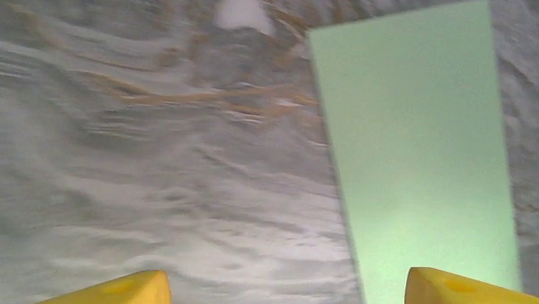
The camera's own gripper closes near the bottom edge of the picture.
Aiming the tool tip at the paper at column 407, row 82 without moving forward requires 0.057 meters to the right and 0.025 meters up.
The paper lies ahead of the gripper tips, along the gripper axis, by 0.103 meters.
